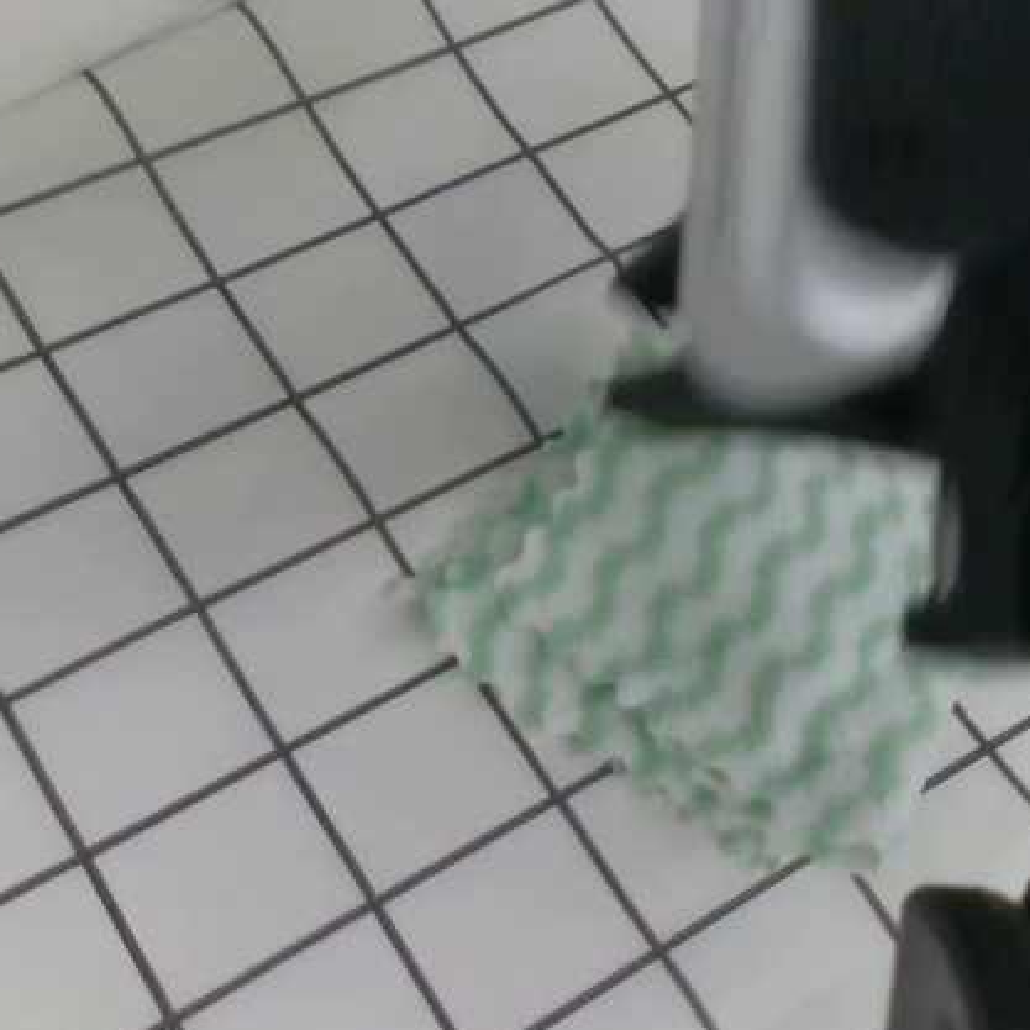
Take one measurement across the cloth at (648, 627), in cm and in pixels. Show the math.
Actual size ≈ 12.6 cm
Edge pixels: (421, 587), (944, 681)
Apparent size = √((944 - 421)² + (681 - 587)²) = 531 px
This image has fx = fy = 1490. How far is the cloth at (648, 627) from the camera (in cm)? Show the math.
Distance from the camera = focal length · actual size / apparent size = 1490 · 12.6 / 531 = 35.4 cm
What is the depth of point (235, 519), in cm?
35.6
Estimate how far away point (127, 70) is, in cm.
41.0
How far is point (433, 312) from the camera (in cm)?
38.7
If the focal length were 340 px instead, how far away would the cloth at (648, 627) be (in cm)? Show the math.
Distance from the camera = focal length · actual size / apparent size = 340 · 12.6 / 531 = 8.1 cm
